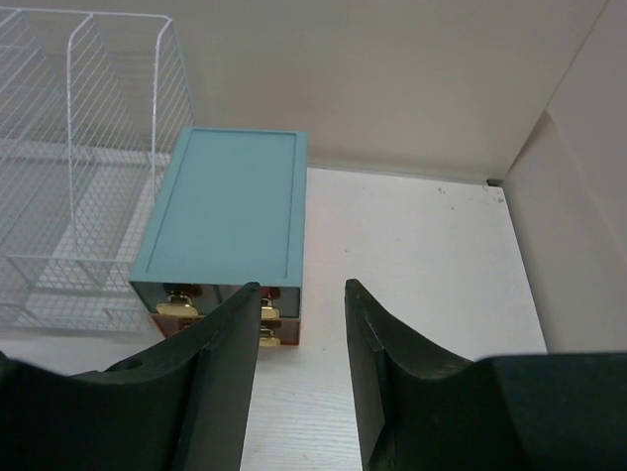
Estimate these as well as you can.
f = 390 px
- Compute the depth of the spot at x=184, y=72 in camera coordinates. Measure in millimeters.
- Somewhere near 543 millimeters.
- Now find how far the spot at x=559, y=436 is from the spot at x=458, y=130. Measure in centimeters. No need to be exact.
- Roughly 66 centimeters.
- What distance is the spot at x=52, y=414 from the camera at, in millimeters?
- I'd say 38 millimeters.
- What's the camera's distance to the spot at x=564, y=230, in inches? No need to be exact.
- Roughly 20 inches from the viewpoint.
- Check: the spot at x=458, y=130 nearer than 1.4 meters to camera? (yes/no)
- Yes
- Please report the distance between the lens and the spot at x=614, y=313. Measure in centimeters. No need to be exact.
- 41 centimeters or so.
